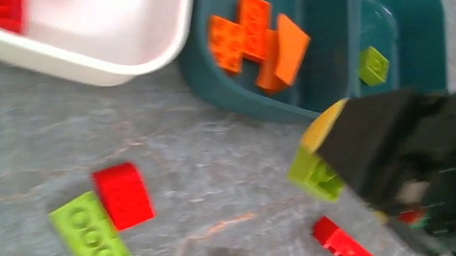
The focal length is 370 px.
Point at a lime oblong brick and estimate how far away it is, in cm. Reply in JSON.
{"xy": [84, 223], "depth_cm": 26.3}
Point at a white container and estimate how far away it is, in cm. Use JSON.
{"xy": [111, 32], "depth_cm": 30.0}
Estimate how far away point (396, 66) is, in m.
0.492
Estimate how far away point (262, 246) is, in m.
0.350
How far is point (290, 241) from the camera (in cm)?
36.8
